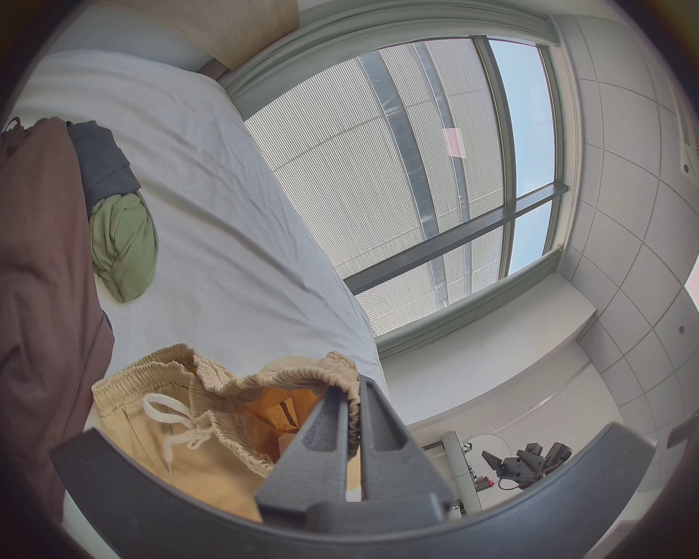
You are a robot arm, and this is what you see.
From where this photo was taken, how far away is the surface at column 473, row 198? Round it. ~1.3 m
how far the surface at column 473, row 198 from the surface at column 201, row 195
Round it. ~1.7 m
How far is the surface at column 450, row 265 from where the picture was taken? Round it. ~1.5 m
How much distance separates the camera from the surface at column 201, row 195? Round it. ~0.3 m
